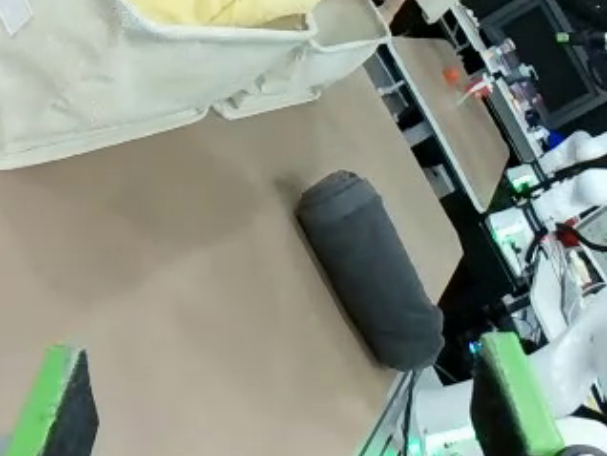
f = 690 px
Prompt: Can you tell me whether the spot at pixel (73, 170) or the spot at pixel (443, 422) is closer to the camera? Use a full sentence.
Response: In this photo, of the spot at pixel (73, 170) and the spot at pixel (443, 422), the one closer to the camera is the spot at pixel (73, 170).

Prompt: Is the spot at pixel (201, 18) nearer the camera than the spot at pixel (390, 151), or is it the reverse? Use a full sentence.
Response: Between the spot at pixel (201, 18) and the spot at pixel (390, 151), the lens is nearest to the spot at pixel (201, 18).

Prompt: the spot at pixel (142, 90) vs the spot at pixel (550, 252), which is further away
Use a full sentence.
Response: In terms of distance to the camera, between the spot at pixel (142, 90) and the spot at pixel (550, 252) the larger belongs to the spot at pixel (550, 252).

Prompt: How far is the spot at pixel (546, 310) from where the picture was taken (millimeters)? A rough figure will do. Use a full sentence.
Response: Seen from the camera, the spot at pixel (546, 310) lies at a depth of 1998 mm.

